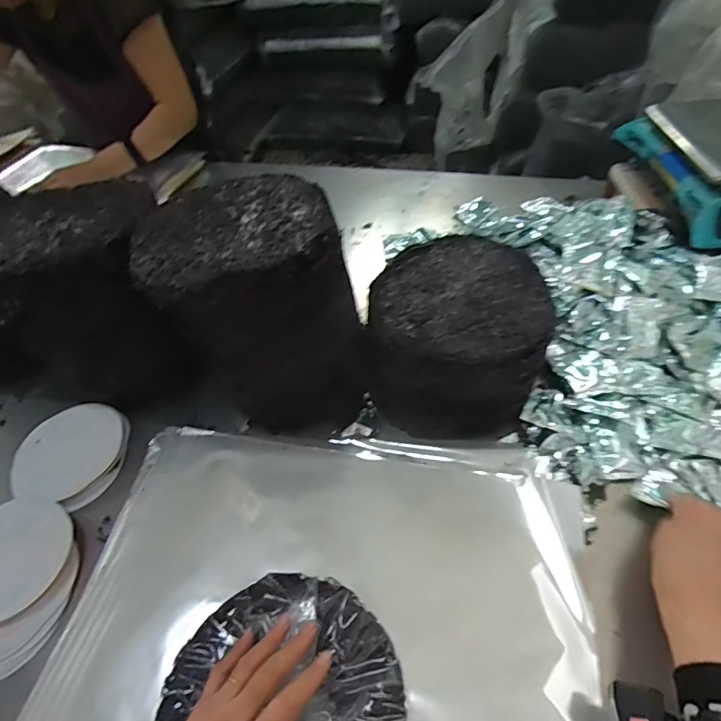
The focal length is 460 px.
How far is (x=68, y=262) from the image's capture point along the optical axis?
18.61 inches

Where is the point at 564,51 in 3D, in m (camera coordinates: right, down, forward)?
(0.620, -0.941, 1.415)

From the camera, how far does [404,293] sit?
0.551 m

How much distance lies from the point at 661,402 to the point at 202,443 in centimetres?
54.0

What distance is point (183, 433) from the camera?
0.566 m

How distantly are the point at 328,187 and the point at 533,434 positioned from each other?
0.923m

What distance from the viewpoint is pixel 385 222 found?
34.76 inches

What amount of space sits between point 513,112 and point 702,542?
1599 millimetres

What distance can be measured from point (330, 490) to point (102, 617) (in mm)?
249

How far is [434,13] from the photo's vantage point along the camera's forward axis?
2.150 m

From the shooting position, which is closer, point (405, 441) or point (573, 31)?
point (405, 441)

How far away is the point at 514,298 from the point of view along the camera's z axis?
51.6 cm

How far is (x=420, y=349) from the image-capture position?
19.44 inches

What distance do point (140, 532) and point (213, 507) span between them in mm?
77

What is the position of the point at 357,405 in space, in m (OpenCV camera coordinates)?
(-0.004, 0.060, 0.614)

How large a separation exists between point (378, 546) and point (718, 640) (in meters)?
0.281

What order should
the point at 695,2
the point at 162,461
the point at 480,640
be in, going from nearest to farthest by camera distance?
the point at 480,640, the point at 162,461, the point at 695,2

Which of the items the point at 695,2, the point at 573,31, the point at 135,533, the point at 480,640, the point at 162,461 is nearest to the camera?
the point at 480,640

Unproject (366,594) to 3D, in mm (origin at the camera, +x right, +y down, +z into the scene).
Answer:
(6, 222, 440)

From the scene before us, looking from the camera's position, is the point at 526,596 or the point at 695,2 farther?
the point at 695,2

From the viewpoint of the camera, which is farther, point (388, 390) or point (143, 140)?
point (143, 140)

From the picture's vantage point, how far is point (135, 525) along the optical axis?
1.659 ft

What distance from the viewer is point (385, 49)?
2.265 meters
